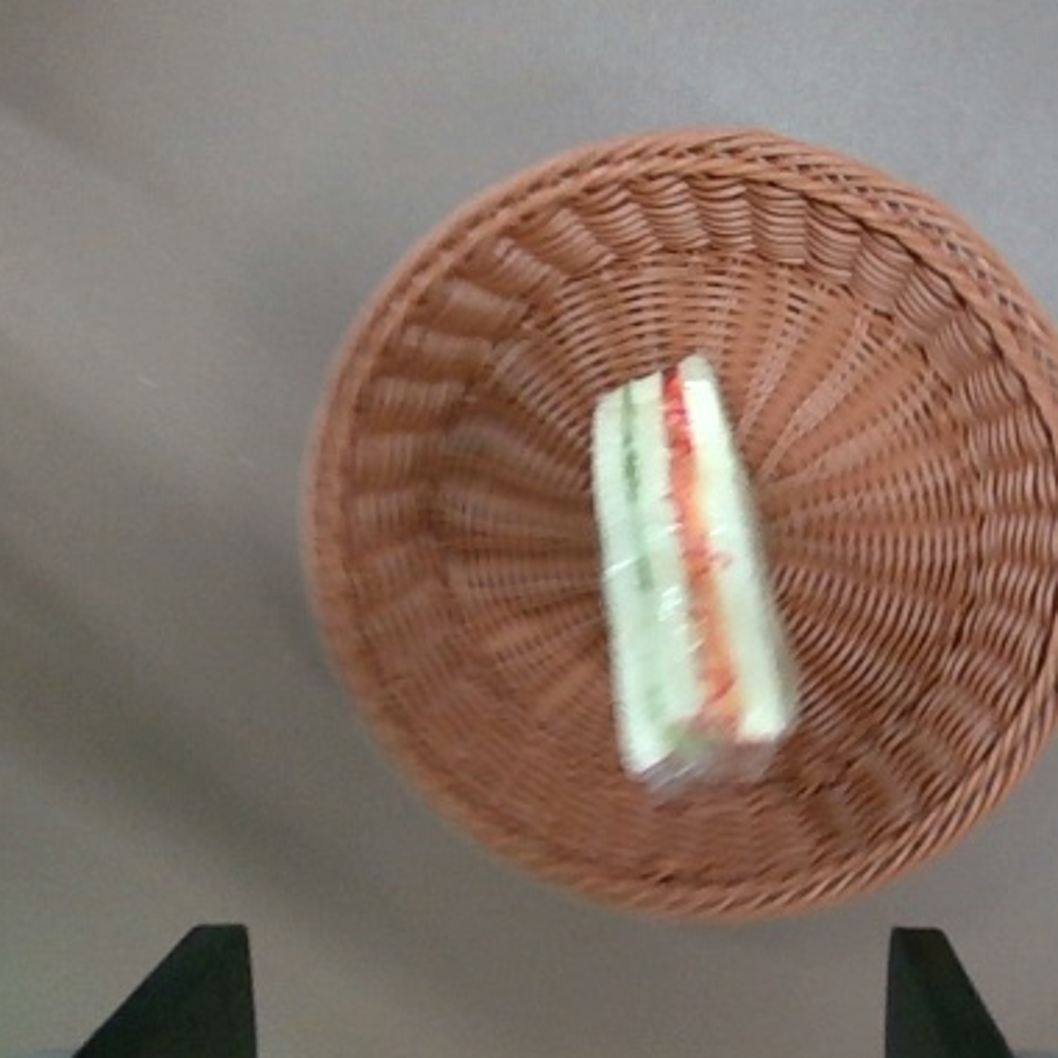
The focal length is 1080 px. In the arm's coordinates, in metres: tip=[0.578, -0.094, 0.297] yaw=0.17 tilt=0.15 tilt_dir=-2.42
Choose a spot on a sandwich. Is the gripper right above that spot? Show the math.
Sandwich: pixel (686, 577)
Spot straight below the gripper: (695, 616)
Error right in the picture ≈ -0.003 m
Error up in the picture ≈ 0.010 m
Picture right, in the arm's axes = (cos(yaw), sin(yaw)) = (cos(0.17), sin(0.17)) = (0.986, 0.169)
Picture up, in the arm's axes = (-sin(yaw), cos(yaw)) = (-0.169, 0.986)
Move = error right × picture right + error up × picture up = -0.003 × (0.986, 0.169) + 0.010 × (-0.169, 0.986) = (-0.005, 0.009) m
New position = tip + move = (0.578, -0.094) + (-0.005, 0.009) = (0.573, -0.085) m
Distance to move = √((-0.005)² + 0.009²) = 0.010 m
Lined up (within 0.02 m)? 0.010 < 0.02, so yes
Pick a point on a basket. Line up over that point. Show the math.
Basket: pixel (931, 416)
Spot straight below the gripper: (695, 616)
Error right in the picture ≈ 0.082 m
Error up in the picture ≈ 0.056 m
Picture right, in the arm's axes = (cos(yaw), sin(yaw)) = (cos(0.17), sin(0.17)) = (0.986, 0.169)
Picture up, in the arm's axes = (-sin(yaw), cos(yaw)) = (-0.169, 0.986)
Move = error right × picture right + error up × picture up = 0.082 × (0.986, 0.169) + 0.056 × (-0.169, 0.986) = (0.071, 0.069) m
New position = tip + move = (0.578, -0.094) + (0.071, 0.069) = (0.649, -0.025) m
Distance to move = √(0.071² + 0.069²) = 0.099 m
Lined up before the move (within 0.02 m)? 0.099 ≥ 0.02, so no
